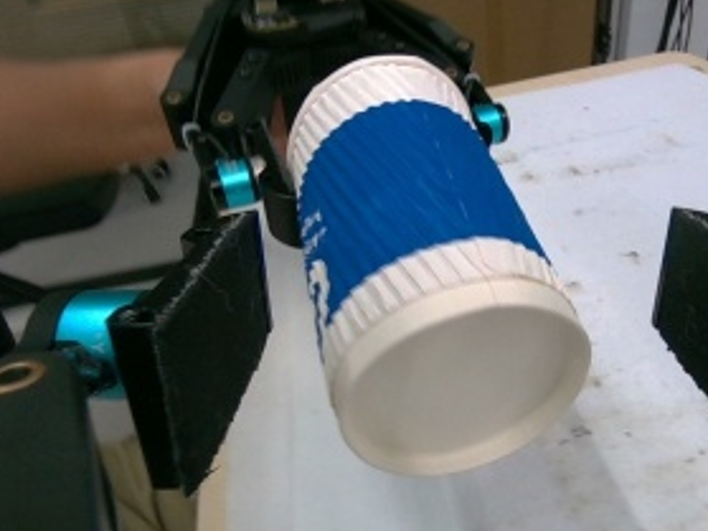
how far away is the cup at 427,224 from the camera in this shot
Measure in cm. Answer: 11
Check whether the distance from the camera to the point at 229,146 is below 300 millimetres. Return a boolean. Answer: true
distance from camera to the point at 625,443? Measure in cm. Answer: 23
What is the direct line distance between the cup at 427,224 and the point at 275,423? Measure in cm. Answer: 20
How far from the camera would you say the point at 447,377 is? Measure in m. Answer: 0.11
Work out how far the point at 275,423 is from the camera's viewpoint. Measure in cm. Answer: 28
